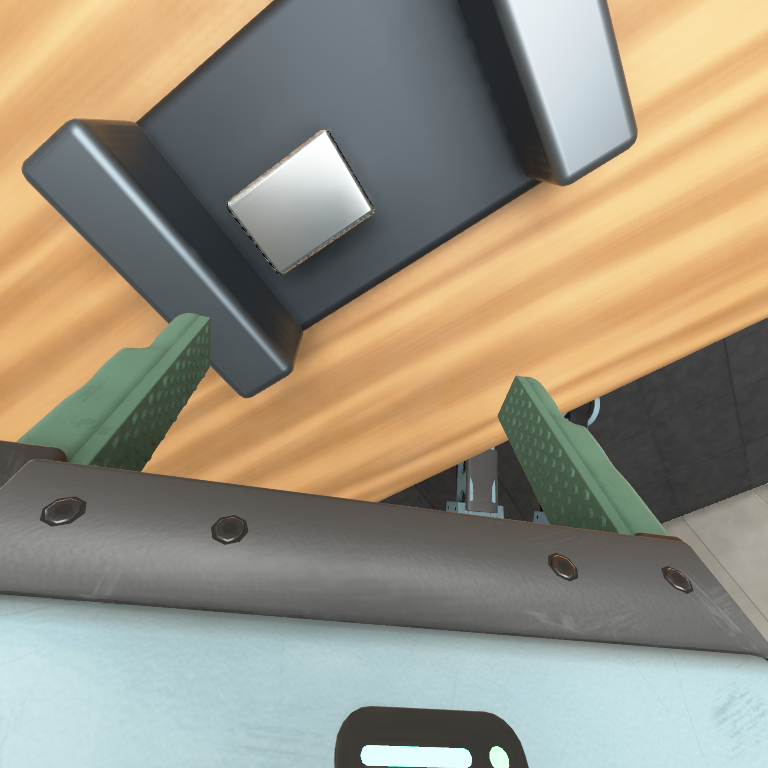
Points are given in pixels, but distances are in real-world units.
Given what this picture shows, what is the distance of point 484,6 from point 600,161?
102 millimetres

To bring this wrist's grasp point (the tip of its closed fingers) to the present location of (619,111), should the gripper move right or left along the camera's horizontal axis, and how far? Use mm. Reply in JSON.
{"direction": "right", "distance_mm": 135}

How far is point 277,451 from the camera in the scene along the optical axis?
0.453m

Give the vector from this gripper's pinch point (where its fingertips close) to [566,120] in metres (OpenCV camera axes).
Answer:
(0.106, -0.139, 0.072)

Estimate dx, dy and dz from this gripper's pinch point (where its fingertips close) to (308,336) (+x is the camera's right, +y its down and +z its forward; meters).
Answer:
(-0.064, -0.039, 0.230)

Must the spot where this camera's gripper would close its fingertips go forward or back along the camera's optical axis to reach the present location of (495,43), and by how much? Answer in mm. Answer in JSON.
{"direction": "forward", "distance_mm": 70}

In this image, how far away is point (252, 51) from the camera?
0.256 meters

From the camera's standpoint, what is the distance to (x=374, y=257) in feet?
1.068

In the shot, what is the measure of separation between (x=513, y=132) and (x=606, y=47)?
66mm

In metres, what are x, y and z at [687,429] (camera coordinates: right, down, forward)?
(1.171, 0.175, 1.584)

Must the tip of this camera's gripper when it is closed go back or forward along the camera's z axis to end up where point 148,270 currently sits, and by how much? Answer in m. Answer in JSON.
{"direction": "forward", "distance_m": 0.099}

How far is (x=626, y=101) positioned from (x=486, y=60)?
0.279 ft

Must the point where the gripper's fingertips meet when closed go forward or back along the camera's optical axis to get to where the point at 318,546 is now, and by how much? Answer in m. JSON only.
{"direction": "back", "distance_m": 0.095}

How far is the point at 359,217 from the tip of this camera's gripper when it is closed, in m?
0.152

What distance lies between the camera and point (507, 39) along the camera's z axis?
0.685 ft

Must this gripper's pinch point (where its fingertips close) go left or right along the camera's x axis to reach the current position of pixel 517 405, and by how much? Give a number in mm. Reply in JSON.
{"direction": "right", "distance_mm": 55}

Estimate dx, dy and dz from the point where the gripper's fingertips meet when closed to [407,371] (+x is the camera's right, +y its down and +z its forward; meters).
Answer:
(0.030, -0.008, 0.255)

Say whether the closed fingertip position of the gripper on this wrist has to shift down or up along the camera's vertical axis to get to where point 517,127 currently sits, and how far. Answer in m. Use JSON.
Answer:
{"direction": "up", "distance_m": 0.156}

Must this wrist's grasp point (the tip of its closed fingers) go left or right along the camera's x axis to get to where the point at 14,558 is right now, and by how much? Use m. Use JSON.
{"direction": "left", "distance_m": 0.036}

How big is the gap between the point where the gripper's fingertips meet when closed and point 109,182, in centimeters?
19.3
